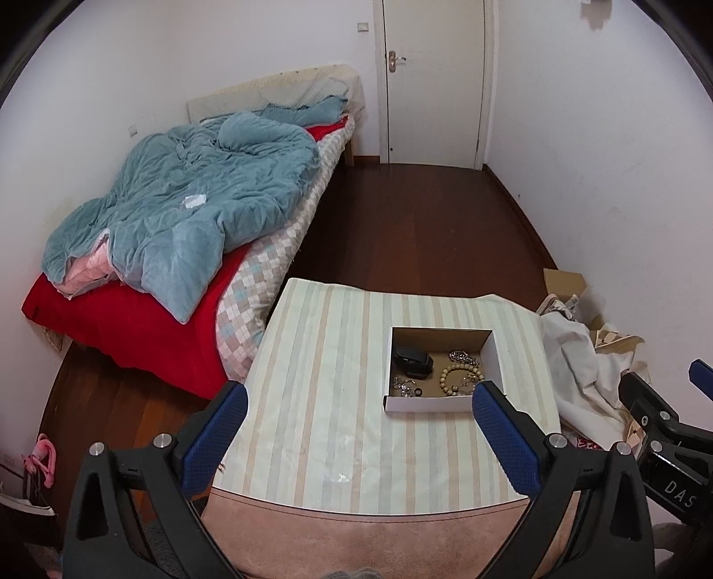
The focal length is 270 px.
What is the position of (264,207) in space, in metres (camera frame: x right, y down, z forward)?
(-0.248, -0.250, 0.661)

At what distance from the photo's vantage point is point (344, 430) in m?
0.399

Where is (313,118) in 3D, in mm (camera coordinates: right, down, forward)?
(-319, -1300, 1594)

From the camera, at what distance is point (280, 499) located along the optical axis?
1.050ft

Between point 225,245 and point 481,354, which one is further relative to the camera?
point 225,245

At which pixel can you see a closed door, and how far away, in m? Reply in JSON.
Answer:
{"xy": [435, 80], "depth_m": 1.586}

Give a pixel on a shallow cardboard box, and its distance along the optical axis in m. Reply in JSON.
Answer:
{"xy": [428, 404], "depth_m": 0.375}

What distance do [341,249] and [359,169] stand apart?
3.813 ft

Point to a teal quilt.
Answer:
[187,214]

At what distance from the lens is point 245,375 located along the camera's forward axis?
55.8 centimetres

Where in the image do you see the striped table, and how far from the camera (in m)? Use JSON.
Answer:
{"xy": [321, 401], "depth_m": 0.433}

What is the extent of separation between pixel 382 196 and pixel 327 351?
156.9cm

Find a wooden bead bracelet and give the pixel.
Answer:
(459,379)

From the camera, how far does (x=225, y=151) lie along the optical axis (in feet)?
3.739

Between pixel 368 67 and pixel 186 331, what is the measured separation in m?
2.238

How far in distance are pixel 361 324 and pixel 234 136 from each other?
125.2 centimetres

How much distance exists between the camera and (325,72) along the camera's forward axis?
1.573 metres

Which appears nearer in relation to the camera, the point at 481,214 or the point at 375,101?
the point at 481,214

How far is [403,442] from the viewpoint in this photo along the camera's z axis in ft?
1.243

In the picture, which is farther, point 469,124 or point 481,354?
point 469,124

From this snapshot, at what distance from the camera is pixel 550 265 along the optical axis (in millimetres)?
1209

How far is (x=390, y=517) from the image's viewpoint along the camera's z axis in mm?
301

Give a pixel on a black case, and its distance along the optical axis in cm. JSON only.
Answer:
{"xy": [413, 360], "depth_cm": 42.1}
